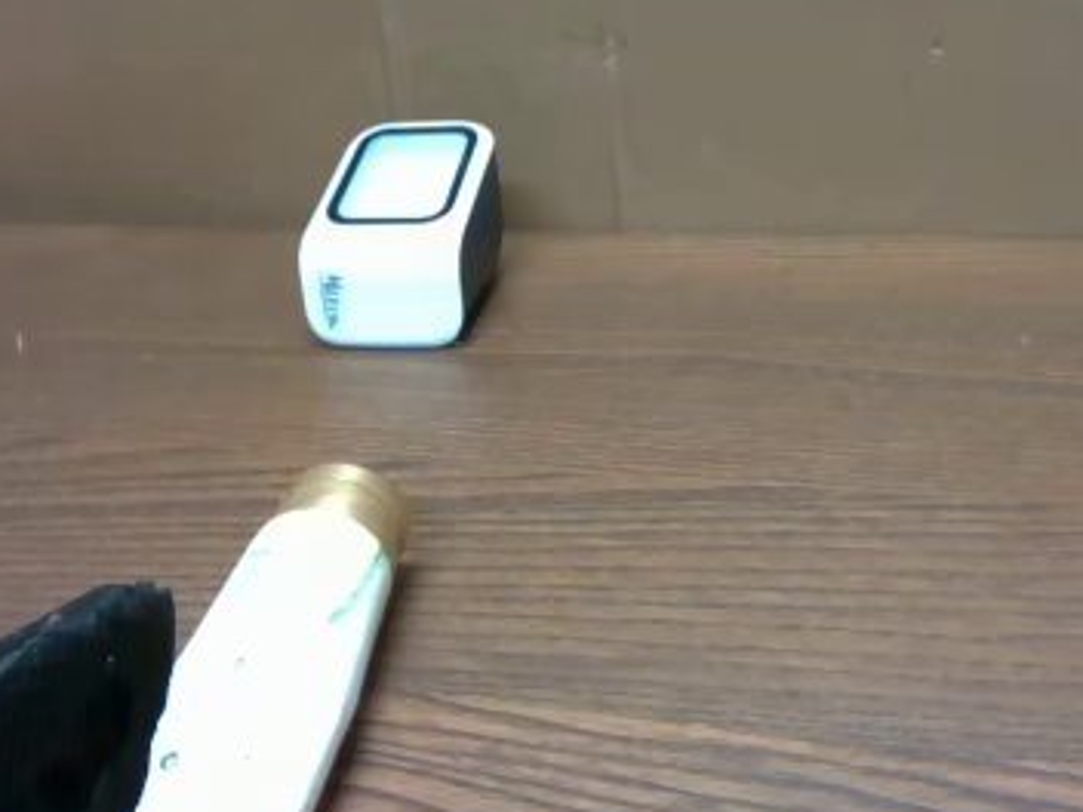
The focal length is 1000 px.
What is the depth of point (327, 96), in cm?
67.9
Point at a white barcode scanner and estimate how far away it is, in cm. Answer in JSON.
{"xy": [401, 235], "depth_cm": 52.3}
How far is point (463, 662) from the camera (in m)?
0.34
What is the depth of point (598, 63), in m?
0.63
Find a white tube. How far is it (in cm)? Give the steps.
Position in the image: (278, 650)
Endpoints: (194, 634), (362, 684)
Apparent size = sqrt((362 - 194)^2 + (684 - 634)^2) = 175 px
True size: about 5.6 cm
Depth = focal length * true size / apparent size = 1000 * 5.6 / 175 = 32.0 cm
